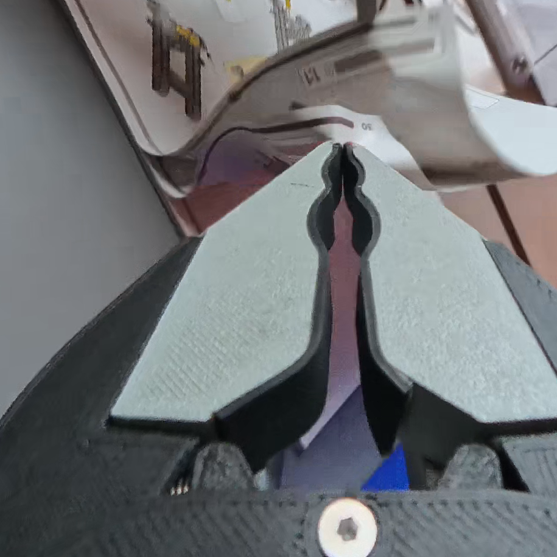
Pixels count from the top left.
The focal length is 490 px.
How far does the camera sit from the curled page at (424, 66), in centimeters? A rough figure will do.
15 centimeters
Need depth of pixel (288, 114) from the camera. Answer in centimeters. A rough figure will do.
18 centimeters
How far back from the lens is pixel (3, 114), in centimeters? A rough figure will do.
19 centimeters
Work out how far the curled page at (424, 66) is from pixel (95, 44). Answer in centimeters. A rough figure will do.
15 centimeters
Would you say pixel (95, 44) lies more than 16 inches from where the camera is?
nope
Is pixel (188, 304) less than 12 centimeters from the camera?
yep
